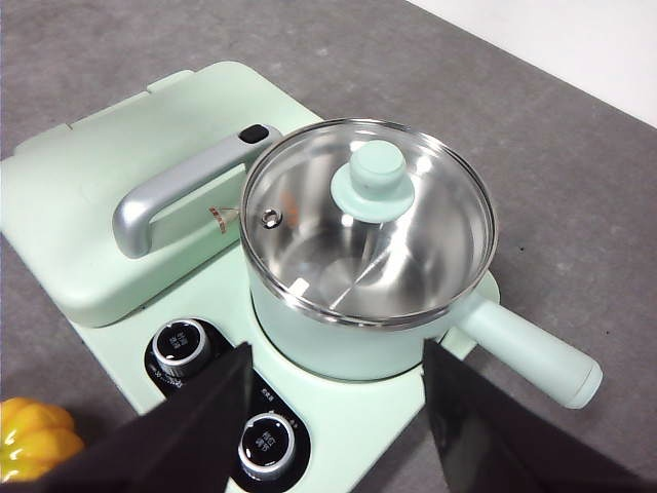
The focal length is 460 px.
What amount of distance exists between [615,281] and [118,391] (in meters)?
0.45

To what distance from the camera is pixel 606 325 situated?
1.360ft

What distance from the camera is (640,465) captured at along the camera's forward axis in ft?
1.13

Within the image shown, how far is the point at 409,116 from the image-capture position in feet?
1.88

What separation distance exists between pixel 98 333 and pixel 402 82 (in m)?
0.47

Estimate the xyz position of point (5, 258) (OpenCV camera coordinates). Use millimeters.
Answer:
(-293, 12, 410)

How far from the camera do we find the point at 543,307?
421 millimetres

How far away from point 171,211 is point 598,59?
1.859 feet

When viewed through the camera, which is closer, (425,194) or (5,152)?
(425,194)

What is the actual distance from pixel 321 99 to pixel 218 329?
35.6cm

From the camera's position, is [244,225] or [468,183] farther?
[468,183]

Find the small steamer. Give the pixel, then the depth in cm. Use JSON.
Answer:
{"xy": [339, 340], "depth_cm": 26.0}

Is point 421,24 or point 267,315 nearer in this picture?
point 267,315

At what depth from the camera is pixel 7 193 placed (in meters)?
0.34

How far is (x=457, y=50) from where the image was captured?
0.67m

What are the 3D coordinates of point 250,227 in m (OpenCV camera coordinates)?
(-0.052, -0.011, 0.281)

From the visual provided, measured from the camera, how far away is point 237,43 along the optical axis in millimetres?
639

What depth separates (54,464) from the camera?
0.928ft
